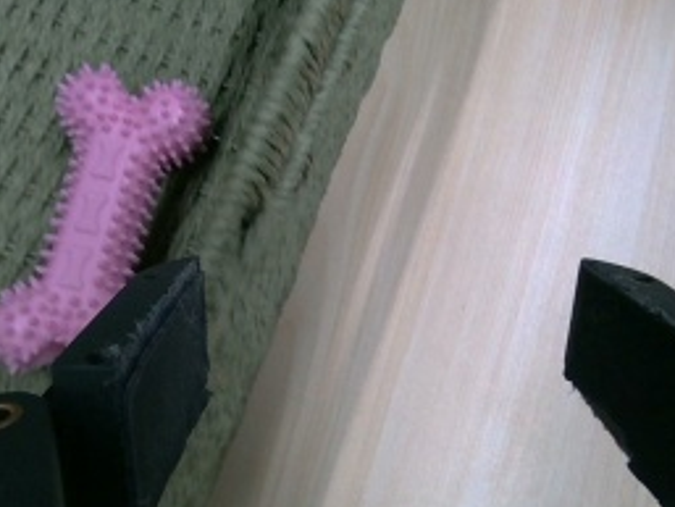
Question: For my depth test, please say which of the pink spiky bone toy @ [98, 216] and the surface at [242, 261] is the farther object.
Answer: the pink spiky bone toy @ [98, 216]

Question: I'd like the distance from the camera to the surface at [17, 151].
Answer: 23.6 cm

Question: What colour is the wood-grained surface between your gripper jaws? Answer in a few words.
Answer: Light beige

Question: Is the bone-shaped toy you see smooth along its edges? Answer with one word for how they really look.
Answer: Spiky

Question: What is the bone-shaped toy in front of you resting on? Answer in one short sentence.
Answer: The bone-shaped toy is resting on a green textured fabric.

